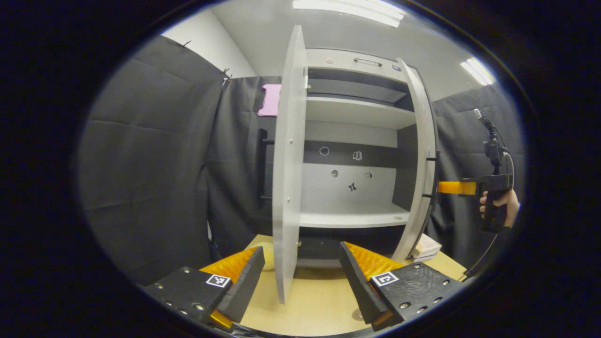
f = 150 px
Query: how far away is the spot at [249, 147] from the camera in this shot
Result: 95.1 cm
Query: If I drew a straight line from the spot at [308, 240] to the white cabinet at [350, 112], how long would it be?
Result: 69.1 cm
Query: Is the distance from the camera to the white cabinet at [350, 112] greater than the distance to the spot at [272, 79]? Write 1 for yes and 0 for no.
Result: 0
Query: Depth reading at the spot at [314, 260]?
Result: 50.1 cm
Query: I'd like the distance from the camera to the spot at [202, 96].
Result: 78.1 cm
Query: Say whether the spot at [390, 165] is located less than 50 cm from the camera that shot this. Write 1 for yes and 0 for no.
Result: 0
